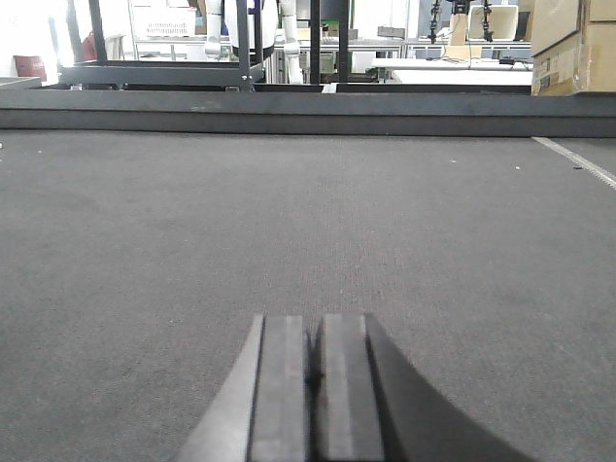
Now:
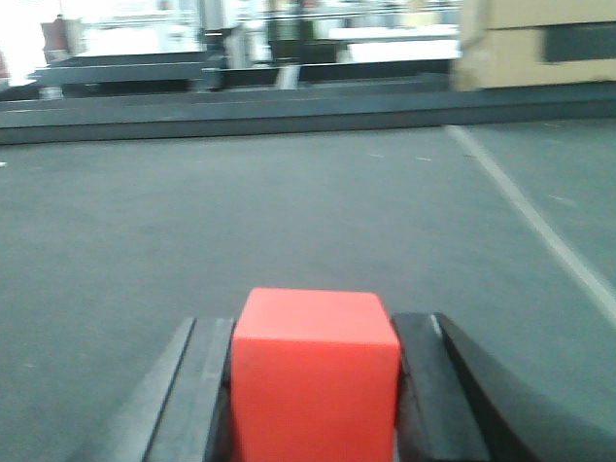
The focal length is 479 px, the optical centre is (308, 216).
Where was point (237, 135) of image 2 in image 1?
[278, 134]
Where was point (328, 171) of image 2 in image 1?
[397, 174]
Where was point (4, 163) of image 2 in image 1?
[0, 145]
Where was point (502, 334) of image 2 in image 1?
out of view
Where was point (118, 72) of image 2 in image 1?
[147, 73]
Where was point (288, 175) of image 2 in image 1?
[345, 176]
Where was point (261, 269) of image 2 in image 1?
[325, 286]
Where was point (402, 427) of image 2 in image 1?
on the gripper
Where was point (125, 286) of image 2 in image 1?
[126, 295]
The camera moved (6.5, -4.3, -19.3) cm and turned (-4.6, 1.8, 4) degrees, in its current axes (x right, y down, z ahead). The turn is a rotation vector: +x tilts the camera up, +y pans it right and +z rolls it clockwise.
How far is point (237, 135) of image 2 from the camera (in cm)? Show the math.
In image 1: (278, 134)
Lens distortion: small
Without the rotation = (278, 134) rotated by (4.6, -1.8, -4) degrees = (255, 96)
Shift in y = 96 - 135 = -39 px
Pixels from centre = 96 - 216 = -120 px
Depth = (focal length × move down - pixels from centre × move ahead) / shift = (479 × (-4.3) - (-120) × (-19.3)) / (-39) = (-2059.7 - 2316) / (-39) = -4375.7 / (-39) = 112.2 cm
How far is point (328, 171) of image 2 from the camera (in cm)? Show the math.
In image 1: (397, 174)
Lens distortion: small
Without the rotation = (397, 174) rotated by (4.6, -1.8, -4) degrees = (378, 130)
Shift in x = 378 - 328 = 50 px
Pixels from centre = 378 - 308 = 70 px
Depth = (focal length × move right - pixels from centre × move ahead) / shift = (479 × 6.5 - 70 × (-19.3)) / 50 = (3113.5 - (-1351)) / 50 = 4464.5 / 50 = 89.3 cm
